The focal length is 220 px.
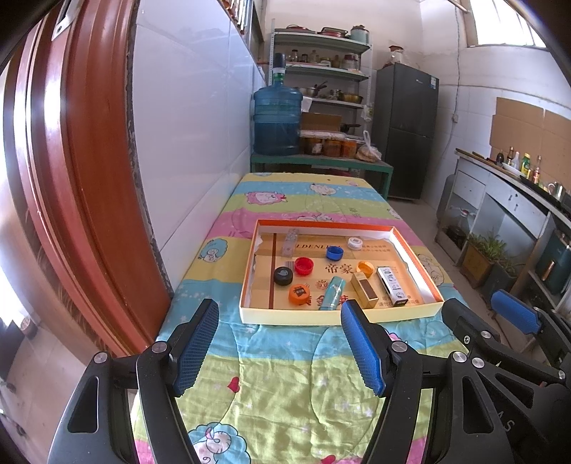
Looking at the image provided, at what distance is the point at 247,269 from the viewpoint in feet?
1.042

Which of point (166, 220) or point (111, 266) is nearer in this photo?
point (111, 266)

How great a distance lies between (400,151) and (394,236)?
6.356 feet

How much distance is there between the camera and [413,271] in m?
0.354

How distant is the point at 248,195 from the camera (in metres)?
0.643

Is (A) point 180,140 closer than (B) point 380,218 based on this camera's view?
Yes

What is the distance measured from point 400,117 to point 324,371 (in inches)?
89.44

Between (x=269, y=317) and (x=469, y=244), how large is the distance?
1.474m

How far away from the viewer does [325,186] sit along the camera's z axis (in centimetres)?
73.7

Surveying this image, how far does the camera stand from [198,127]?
14.27 inches

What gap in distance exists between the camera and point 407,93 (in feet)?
4.891

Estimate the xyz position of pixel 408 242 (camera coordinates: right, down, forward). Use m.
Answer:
(0.301, -0.005, 0.459)

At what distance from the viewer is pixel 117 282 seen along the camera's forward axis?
0.183 m

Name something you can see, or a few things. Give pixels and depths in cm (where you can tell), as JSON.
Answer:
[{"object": "white box", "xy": [392, 285], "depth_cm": 31.9}, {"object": "shallow orange-rimmed box lid", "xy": [418, 262], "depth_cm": 34.3}, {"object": "dark fridge", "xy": [407, 132], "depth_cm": 172.7}, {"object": "water jug", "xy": [277, 121]}, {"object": "teal box", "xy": [332, 292], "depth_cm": 30.5}, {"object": "gold box", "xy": [364, 293], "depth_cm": 29.9}]

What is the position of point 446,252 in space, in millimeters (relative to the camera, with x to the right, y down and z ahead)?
(1241, 62, 1312)

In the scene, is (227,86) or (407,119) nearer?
(227,86)

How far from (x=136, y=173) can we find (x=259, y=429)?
301 millimetres

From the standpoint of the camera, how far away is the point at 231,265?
1.208ft
